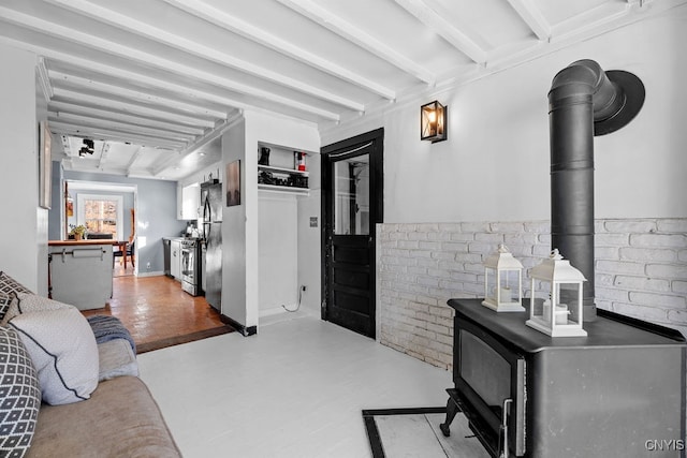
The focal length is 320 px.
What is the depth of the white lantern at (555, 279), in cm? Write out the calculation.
Opposite edges: (556, 248), (556, 337)
True size ≈ 36.4 cm
Size in pixels = 337 − 248 = 89 px
Depth = focal length × true size / size in pixels = 320 × 36.4 / 89 = 130.9 cm
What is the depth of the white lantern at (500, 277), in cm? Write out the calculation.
Opposite edges: (502, 243), (502, 312)
True size ≈ 36.0 cm
Size in pixels = 312 − 243 = 69 px
Depth = focal length × true size / size in pixels = 320 × 36.0 / 69 = 167.0 cm
